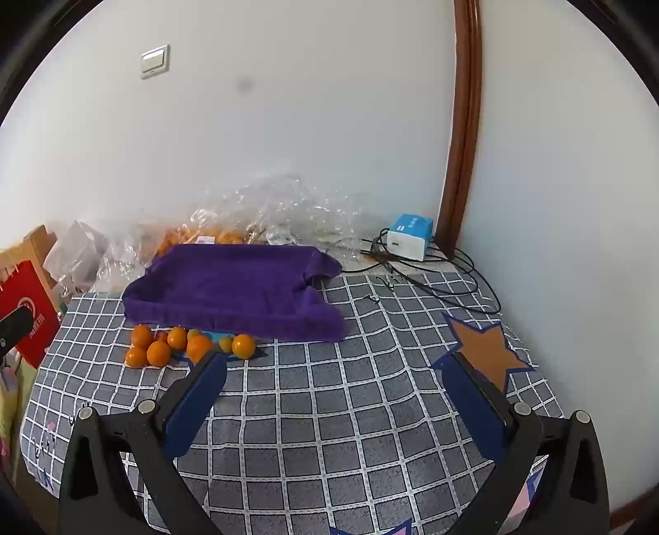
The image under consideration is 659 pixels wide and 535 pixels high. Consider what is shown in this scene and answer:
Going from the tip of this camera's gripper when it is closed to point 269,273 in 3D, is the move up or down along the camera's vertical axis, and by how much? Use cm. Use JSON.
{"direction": "up", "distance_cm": 4.9}

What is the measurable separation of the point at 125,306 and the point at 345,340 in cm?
38.8

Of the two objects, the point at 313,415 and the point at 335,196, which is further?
the point at 335,196

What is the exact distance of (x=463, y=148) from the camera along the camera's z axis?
0.54m

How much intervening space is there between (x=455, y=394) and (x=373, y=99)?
635 mm

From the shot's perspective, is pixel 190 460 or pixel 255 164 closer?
pixel 190 460

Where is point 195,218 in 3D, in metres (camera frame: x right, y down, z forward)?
(-0.339, -0.150, 0.543)

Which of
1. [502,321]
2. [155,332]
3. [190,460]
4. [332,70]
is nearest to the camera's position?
[190,460]

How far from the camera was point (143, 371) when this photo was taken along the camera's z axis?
275 mm

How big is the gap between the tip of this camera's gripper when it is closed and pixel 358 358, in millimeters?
218

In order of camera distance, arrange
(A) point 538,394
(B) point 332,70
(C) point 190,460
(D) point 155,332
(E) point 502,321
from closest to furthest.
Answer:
(C) point 190,460, (A) point 538,394, (D) point 155,332, (E) point 502,321, (B) point 332,70

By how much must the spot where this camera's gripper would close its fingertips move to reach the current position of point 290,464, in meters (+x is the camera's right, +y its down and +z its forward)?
(-0.046, 0.156, 0.081)

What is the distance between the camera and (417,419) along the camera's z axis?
250 mm

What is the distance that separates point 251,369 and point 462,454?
285 millimetres

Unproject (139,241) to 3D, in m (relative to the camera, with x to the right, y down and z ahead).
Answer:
(-0.459, -0.090, 0.465)

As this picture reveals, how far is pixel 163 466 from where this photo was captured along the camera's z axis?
0.04 meters

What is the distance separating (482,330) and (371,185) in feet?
1.45

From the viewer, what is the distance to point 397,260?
21.60 inches

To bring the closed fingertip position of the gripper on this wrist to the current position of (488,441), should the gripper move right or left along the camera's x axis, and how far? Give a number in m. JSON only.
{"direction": "right", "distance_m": 0.050}

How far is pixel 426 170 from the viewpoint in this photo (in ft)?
2.01

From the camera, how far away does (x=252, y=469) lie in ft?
0.66

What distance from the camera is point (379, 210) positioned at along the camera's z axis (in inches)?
26.19

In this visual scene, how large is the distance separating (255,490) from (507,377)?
360 millimetres

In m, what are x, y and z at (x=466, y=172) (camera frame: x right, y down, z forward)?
(0.349, -0.284, 0.562)

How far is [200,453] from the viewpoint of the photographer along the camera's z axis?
0.667ft

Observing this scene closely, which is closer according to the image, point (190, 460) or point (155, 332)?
point (190, 460)

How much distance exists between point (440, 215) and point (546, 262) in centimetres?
37.6
